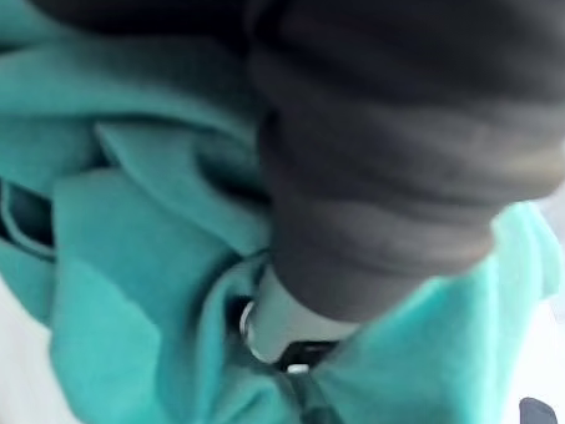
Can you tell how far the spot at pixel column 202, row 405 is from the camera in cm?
8.0 cm
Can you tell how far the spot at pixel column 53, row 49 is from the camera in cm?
7.7 cm
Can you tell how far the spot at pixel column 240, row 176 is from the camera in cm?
7.9 cm
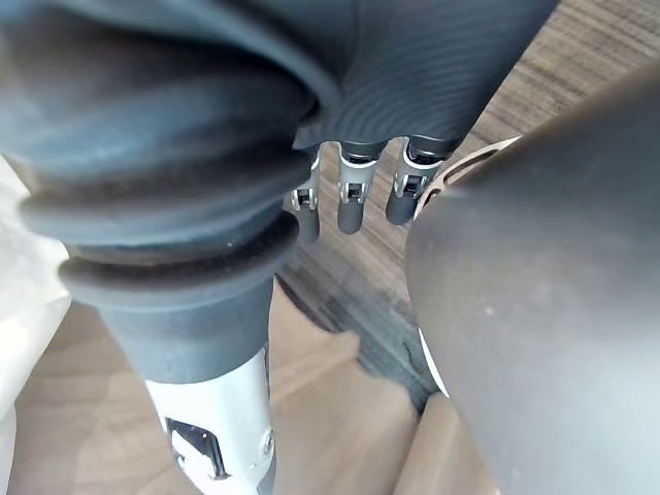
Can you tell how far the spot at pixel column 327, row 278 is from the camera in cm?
62.6 cm
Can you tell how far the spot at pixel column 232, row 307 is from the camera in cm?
6.1 cm
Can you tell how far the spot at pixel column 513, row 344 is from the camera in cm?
6.9 cm
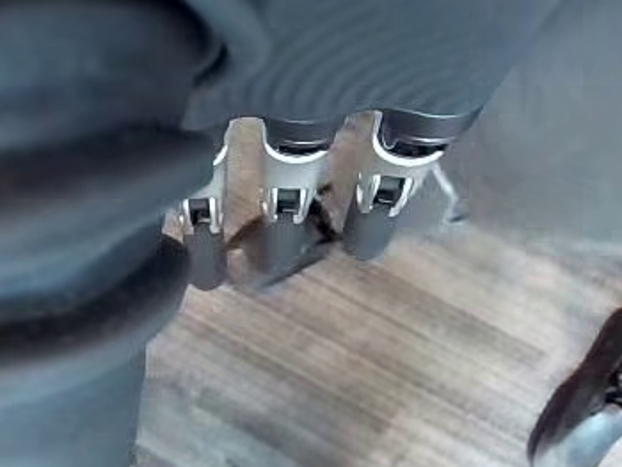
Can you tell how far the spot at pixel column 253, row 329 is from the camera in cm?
54.7 cm
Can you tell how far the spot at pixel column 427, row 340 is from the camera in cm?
55.4 cm
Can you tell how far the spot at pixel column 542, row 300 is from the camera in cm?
55.4 cm
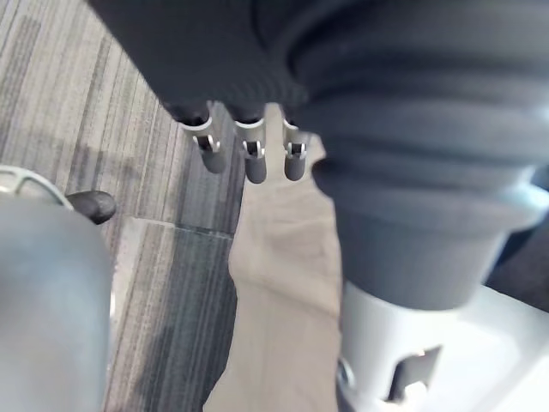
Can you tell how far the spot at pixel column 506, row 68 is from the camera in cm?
3.8 cm
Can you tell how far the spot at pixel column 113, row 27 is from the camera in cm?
6.3 cm
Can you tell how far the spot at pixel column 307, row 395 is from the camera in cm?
27.8 cm
